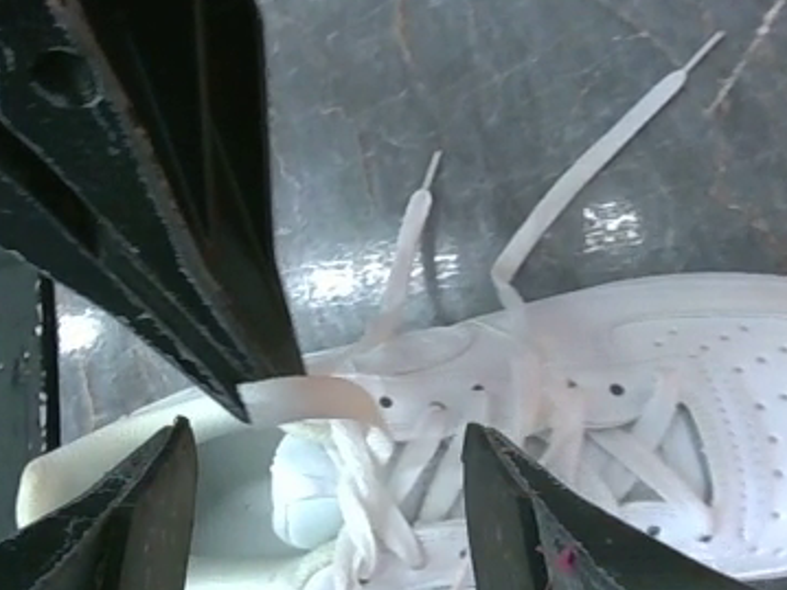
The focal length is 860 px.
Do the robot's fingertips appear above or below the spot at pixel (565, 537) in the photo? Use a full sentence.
The robot's fingertips appear above the spot at pixel (565, 537) in the photo.
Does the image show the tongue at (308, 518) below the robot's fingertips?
Yes.
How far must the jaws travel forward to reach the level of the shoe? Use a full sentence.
The gripper's remaining advance to be level with the shoe is 50 mm.
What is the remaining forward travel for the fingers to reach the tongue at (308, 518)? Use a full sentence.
Depth-wise, along the approach, the tongue at (308, 518) lies in front of the fingers by 33 mm.
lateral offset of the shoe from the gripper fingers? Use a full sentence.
Seen from the wrist camera, the shoe is offset from the fingertips by 121 mm to the right.
